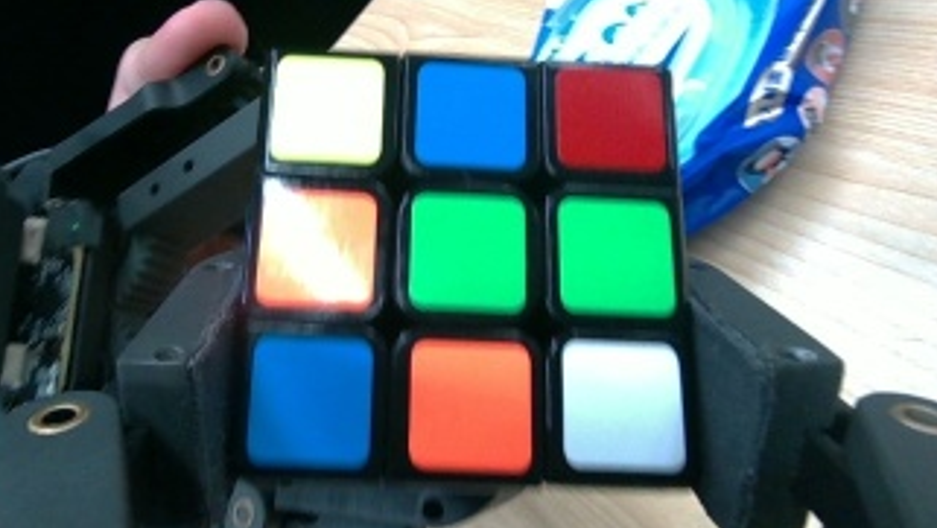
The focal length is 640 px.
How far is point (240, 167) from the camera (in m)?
0.129
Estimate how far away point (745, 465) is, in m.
0.071
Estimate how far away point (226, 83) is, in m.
0.137
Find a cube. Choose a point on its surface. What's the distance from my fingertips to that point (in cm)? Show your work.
Where the fingertips would meet: pixel (445, 290), depth ≈ 11.2 cm
Cube: pixel (465, 255), depth ≈ 8.3 cm
Ahead = object depth - fingertip depth = 8.3 - 11.2 = -2.9 cm
Right of the fingertips ≈ 0.0 cm
Down from the fingertips ≈ -0.6 cm
Total distance = sqrt(ahead^2 + right^2 + down^2) = sqrt((-2.9)^2 + 0.0^2 + (-0.6)^2) = 3.0 cm
